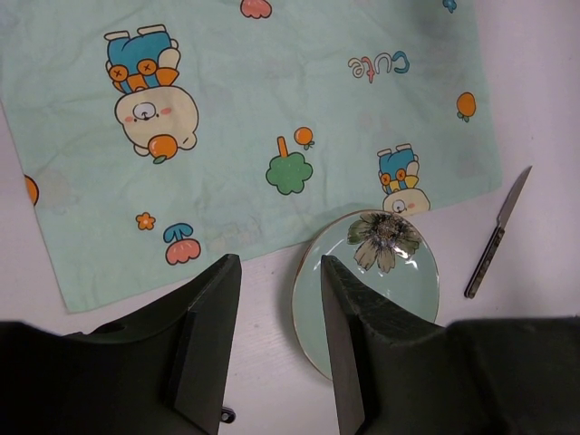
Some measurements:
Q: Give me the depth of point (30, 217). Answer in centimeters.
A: 28.3
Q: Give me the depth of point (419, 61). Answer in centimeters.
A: 44.7
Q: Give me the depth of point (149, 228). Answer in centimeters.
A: 32.0
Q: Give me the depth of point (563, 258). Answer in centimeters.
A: 57.5
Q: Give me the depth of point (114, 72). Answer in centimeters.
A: 30.7
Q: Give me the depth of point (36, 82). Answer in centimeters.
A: 28.4
